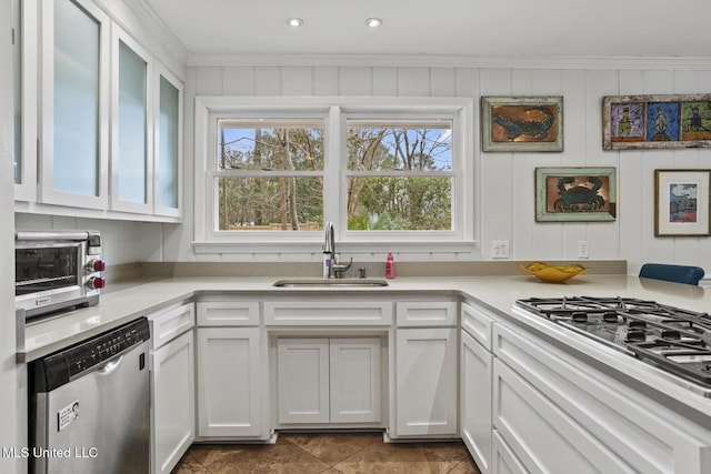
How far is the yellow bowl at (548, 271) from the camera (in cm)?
239.8
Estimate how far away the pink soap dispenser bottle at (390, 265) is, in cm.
267.6
